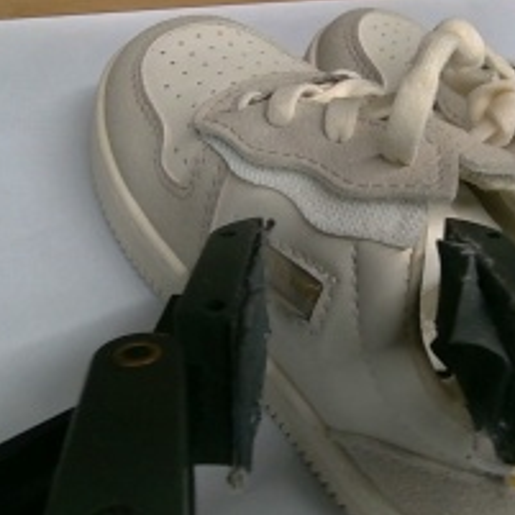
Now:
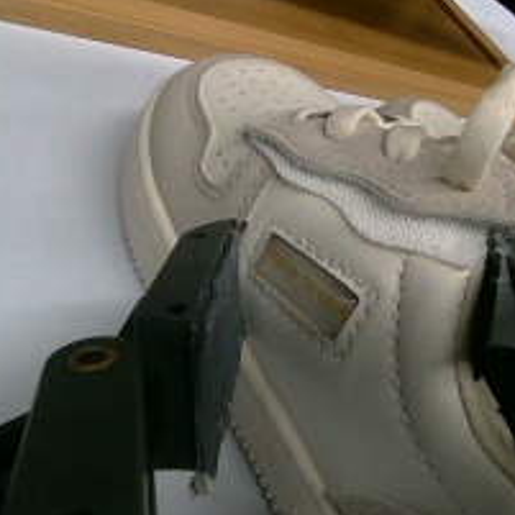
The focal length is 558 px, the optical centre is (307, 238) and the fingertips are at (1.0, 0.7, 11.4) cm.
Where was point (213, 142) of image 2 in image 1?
[168, 138]
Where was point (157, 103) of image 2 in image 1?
[106, 96]
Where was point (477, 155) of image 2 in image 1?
[406, 138]
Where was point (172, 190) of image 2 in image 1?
[141, 189]
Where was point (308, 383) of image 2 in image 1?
[297, 356]
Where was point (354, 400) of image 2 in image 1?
[333, 368]
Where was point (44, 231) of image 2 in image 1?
[38, 243]
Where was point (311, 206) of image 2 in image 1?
[267, 200]
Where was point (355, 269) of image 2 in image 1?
[315, 257]
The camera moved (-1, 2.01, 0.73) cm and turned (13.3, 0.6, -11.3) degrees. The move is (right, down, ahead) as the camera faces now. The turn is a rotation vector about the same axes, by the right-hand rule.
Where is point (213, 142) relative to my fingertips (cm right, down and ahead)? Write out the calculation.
In image 1: (168, 138)
Lens distortion: small
Corrected for the turn = (168, 138) rotated by (-13.3, -0.6, 11.3) degrees = (174, 242)
Shift in y = 242 - 142 = 100 px
Pixels from centre = 242 - 238 = 4 px
Depth = (focal length × move down - pixels from centre × move ahead) / shift = (558 × 2.01 - 4 × 0.73) / 100 = (1121.58 - 2.92) / 100 = 1118.66 / 100 = 11.2 cm
Right of the camera = (x - centre x) × depth / focal length = (213 - 307) × 11.2 / 558 = -1.9 cm
Down from the camera = (y - centre y) × depth / focal length = (142 - 238) × 11.2 / 558 = -1.9 cm
Offset = (right, down, depth) - fingertips = (-1.9, -1.9, 11.2) - (1.0, 0.7, 11.4) = (-2.9, -2.6, -0.2) cm
Between the fingers? no
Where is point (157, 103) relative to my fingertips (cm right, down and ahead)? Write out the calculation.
In image 1: (106, 96)
Lens distortion: small
Corrected for the turn = (106, 96) rotated by (-13.3, -0.6, 11.3) degrees = (125, 192)
Shift in y = 192 - 103 = 89 px
Pixels from centre = 192 - 238 = -46 px
Depth = (focal length × move down - pixels from centre × move ahead) / shift = (558 × 2.01 - (-46) × 0.73) / 89 = (1121.58 - (-33.58)) / 89 = 1155.16 / 89 = 13.0 cm
Right of the camera = (x - centre x) × depth / focal length = (157 - 307) × 13.0 / 558 = -3.5 cm
Down from the camera = (y - centre y) × depth / focal length = (103 - 238) × 13.0 / 558 = -3.1 cm
Offset = (right, down, depth) - fingertips = (-3.5, -3.1, 13.0) - (1.0, 0.7, 11.4) = (-4.5, -3.8, 1.6) cm
Between the fingers? no
